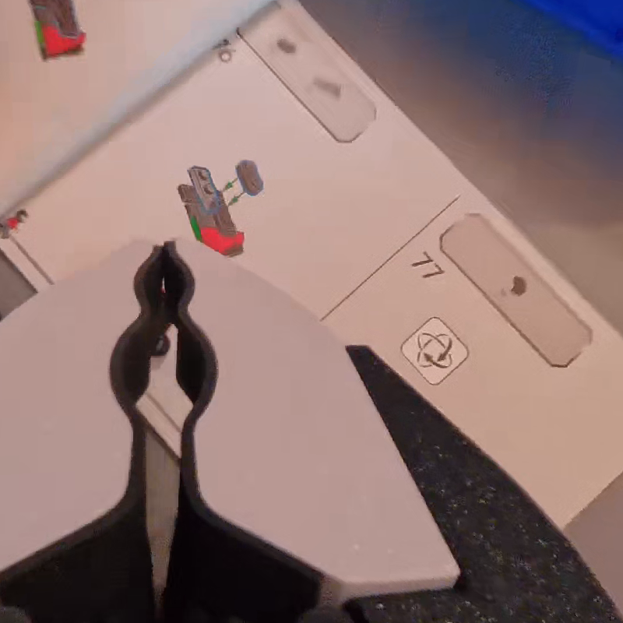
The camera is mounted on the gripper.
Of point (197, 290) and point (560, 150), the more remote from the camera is point (560, 150).
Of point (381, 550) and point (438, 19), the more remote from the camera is point (438, 19).
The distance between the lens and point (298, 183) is 20.4 cm.
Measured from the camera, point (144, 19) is 18.5 cm away.
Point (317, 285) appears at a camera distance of 20.2 cm.
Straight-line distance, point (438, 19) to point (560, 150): 5.8 cm.
